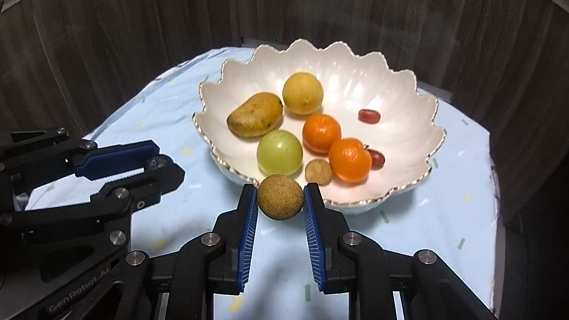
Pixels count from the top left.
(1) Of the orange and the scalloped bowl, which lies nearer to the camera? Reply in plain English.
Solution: The orange sits closer.
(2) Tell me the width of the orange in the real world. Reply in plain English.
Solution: Probably around 3.9 cm.
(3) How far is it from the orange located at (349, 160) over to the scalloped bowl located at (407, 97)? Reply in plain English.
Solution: Roughly 13.8 cm.
